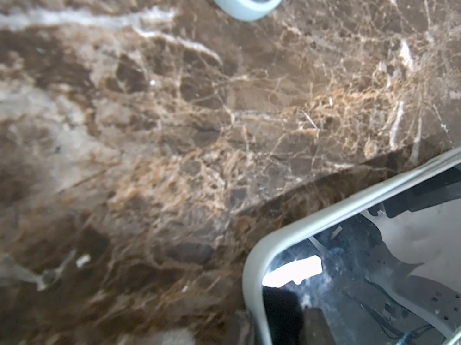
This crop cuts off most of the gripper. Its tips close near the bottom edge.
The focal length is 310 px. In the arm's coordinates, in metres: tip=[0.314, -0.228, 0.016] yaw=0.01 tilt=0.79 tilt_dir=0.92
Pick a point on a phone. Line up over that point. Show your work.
Phone: pixel (399, 258)
Where the gripper would land: (274, 332)
Gap right in the image: about 0.060 m
Gap up in the image: about 0.014 m
Image right, in the arm's axes = (cos(yaw), sin(yaw)) = (cos(0.01), sin(0.01)) = (1.000, 0.010)
Image up, in the arm's axes = (-sin(yaw), cos(yaw)) = (-0.010, 1.000)
Move = gap right * image right + gap up * image up = 0.060 * (1.000, 0.010) + 0.014 * (-0.010, 1.000) = (0.060, 0.015) m
New position = tip + move = (0.314, -0.228) + (0.060, 0.015) = (0.374, -0.213) m
Length of the move = sqrt(0.060^2 + 0.015^2) = 0.062 m
Lined up before the move (within 0.02 m)? 0.062 >= 0.02, so no
